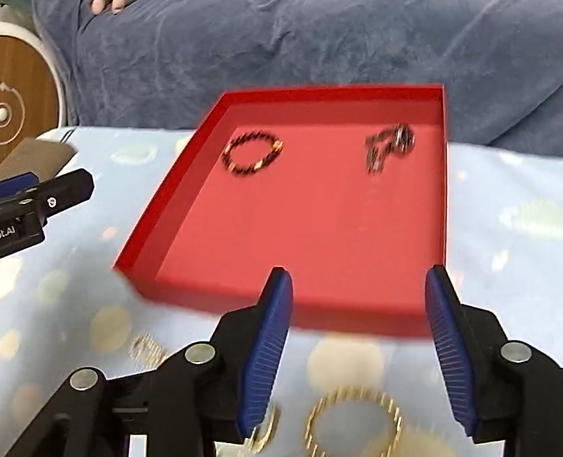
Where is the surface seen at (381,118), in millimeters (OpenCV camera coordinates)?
(103, -114, 400)

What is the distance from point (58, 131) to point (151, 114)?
0.490 meters

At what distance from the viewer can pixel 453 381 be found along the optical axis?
8.3 cm

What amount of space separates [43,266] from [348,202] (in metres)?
0.336

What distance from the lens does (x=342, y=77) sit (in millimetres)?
777

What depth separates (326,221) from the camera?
1.141 ft

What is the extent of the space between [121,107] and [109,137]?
645 millimetres

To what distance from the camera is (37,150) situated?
53.9 centimetres

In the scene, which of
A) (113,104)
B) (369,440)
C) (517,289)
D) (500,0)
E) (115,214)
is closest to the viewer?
(369,440)

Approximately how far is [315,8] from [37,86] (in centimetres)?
88.5

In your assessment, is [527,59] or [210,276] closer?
[210,276]

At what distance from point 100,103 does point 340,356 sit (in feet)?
3.752

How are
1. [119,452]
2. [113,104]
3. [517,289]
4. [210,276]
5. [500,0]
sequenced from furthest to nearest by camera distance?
[113,104]
[500,0]
[210,276]
[517,289]
[119,452]

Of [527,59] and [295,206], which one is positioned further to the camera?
[527,59]

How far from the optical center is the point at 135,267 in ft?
1.062

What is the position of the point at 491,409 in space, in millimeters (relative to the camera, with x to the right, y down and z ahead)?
(38, 37, 66)

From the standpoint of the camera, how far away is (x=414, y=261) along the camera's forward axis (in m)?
0.297

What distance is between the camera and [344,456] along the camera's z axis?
0.223 metres

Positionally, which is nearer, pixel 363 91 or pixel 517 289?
pixel 517 289

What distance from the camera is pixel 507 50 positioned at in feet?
1.973

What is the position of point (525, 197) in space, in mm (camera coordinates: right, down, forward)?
(206, -22, 300)

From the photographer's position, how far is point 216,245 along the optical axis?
359 mm

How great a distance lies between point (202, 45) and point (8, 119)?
64.7 centimetres
